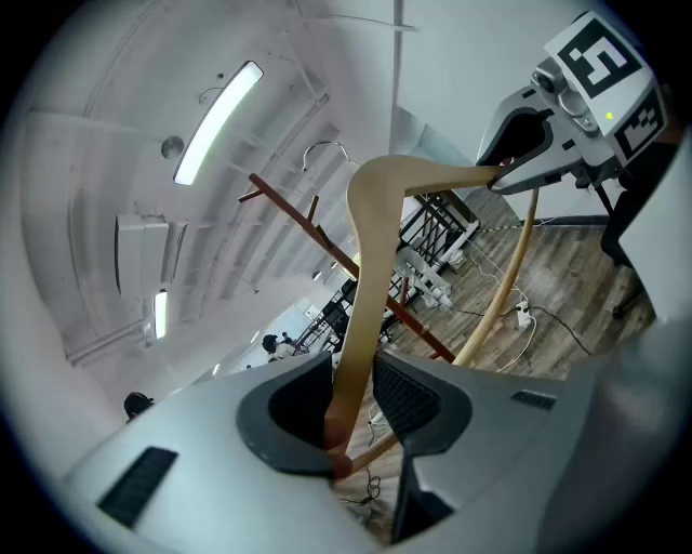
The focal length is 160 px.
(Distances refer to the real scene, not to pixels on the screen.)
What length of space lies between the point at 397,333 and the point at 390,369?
2.762 m

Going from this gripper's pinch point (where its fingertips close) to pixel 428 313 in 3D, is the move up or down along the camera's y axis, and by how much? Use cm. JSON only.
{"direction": "down", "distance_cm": 51.8}

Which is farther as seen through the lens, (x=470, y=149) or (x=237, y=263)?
(x=237, y=263)

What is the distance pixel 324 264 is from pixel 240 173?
362.5cm

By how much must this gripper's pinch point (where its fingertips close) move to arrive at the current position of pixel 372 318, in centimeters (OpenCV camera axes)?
(0.8, -2.4, -0.6)

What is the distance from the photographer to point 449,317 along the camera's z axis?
5.898ft

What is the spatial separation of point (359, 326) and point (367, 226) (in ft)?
0.231

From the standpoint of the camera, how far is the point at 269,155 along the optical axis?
2.112 metres

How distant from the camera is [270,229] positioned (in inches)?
148.85

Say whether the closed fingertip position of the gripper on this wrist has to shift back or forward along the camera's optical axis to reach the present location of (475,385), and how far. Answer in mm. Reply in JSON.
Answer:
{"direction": "back", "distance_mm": 62}

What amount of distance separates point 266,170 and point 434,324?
11.396 ft

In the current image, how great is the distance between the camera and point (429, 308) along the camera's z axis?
7.551ft

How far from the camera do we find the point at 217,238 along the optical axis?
2470 millimetres

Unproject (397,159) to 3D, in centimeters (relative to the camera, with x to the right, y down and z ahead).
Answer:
(4.6, -10.6, 12.8)

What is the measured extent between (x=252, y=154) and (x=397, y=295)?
3456mm

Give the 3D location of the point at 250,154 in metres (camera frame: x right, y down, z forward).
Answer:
(-1.405, -1.745, 1.830)

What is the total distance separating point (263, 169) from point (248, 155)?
0.415 metres

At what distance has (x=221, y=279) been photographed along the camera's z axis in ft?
10.797

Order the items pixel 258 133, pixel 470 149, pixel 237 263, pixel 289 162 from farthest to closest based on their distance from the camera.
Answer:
pixel 237 263, pixel 289 162, pixel 258 133, pixel 470 149

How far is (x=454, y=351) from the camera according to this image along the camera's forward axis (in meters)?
1.337

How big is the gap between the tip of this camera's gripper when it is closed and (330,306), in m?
3.293

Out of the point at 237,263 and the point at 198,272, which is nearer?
the point at 198,272

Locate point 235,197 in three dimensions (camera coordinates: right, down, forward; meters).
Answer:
(-1.836, -1.265, 2.209)

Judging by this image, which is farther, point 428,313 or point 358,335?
point 428,313

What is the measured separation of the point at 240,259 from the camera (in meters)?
3.512

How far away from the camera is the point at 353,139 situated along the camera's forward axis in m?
2.988

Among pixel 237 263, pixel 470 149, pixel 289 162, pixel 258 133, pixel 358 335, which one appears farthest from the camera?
pixel 237 263
